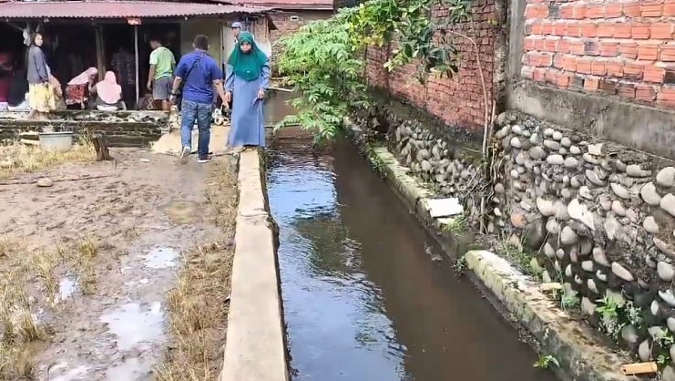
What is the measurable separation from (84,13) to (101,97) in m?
1.54

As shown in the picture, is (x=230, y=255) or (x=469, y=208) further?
(x=469, y=208)

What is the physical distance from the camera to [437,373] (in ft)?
14.4

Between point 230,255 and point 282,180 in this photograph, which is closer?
point 230,255

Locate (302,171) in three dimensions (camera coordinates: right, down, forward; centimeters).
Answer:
(-53, -29, 1022)

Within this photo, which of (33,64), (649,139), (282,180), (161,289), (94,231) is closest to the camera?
(649,139)

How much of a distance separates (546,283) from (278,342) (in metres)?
2.33

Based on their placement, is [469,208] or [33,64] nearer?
[469,208]

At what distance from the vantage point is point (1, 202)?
677cm

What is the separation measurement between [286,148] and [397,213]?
174 inches

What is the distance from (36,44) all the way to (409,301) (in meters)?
9.03

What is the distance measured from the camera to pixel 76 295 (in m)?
4.50

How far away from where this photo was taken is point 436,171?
7863 millimetres

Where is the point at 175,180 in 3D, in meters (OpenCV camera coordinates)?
(-1.92, -0.12, 7.87)

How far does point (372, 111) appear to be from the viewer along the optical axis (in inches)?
460

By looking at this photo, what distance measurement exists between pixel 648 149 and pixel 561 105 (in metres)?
1.22

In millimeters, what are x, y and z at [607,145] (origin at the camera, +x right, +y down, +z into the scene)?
(1718, -287, 4266)

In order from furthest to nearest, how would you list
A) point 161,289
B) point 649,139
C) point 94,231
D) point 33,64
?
point 33,64, point 94,231, point 161,289, point 649,139

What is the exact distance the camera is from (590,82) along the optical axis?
461 cm

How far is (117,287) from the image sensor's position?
15.3 ft

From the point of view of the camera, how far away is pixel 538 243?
5.20 meters

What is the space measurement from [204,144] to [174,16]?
442 centimetres

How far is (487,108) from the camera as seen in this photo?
20.9 ft
